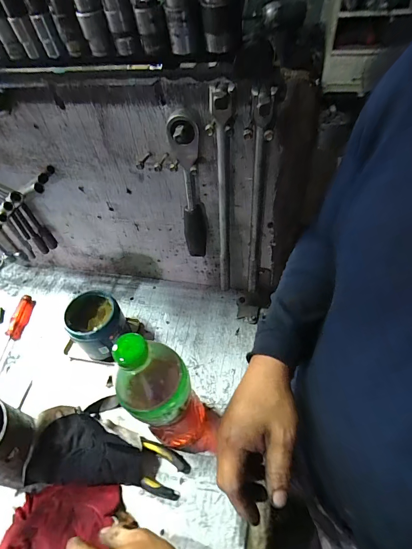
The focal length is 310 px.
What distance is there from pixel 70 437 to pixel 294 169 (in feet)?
1.59

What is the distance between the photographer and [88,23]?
316 millimetres

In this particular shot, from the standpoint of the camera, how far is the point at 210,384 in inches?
20.60

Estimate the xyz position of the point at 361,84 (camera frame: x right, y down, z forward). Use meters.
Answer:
(1.149, -1.400, 2.293)

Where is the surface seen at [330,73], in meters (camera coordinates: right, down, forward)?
(0.949, -1.536, 2.375)

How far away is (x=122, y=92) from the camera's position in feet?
1.21

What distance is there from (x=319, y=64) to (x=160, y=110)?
2595mm

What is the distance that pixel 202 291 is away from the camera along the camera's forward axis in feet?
2.12

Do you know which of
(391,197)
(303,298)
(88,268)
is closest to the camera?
(391,197)

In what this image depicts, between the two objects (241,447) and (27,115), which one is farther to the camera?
(27,115)

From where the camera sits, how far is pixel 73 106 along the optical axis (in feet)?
1.29

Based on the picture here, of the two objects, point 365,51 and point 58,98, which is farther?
point 365,51

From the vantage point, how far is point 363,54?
219.6 cm

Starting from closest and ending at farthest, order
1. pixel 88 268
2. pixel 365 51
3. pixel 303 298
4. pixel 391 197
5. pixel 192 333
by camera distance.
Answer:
1. pixel 391 197
2. pixel 303 298
3. pixel 192 333
4. pixel 88 268
5. pixel 365 51

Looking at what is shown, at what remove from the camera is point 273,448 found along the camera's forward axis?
0.30 m

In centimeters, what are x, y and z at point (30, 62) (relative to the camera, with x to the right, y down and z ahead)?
(-21.0, -25.4, 37.2)

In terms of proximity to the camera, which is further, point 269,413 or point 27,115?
point 27,115

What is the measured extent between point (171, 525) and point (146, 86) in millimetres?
552

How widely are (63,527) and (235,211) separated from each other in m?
0.49

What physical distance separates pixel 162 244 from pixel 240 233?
156 mm

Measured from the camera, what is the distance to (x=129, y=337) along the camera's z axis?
0.28m

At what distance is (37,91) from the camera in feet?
1.28

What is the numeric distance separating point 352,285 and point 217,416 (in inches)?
12.49
